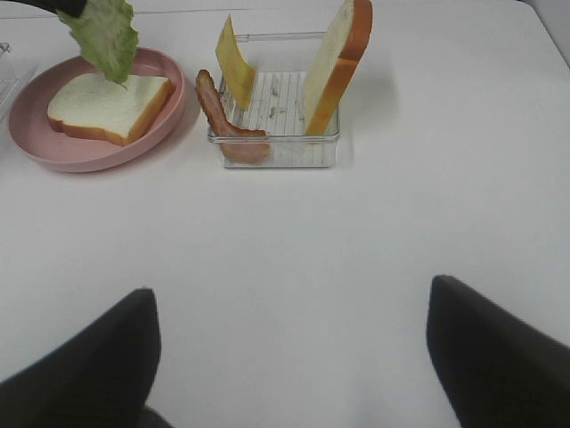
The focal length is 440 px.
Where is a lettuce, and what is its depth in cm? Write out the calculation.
Position in the image: (103, 33)
Opposite edges: (81, 51), (130, 22)
Size in pixels = √((130 - 81)² + (51 - 22)²) = 57 px
Real size ≈ 6.2 cm
Distance from the camera = focal length · real size / size in pixels = 440 · 6.2 / 57 = 47.9 cm
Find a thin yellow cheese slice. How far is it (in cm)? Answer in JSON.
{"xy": [238, 73], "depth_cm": 53.8}
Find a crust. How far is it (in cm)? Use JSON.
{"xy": [357, 42], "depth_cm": 40.8}
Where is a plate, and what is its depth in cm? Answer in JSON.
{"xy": [60, 152], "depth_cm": 51.0}
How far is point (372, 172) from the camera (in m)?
0.464
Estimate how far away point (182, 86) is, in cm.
53.6
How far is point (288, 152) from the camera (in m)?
0.454
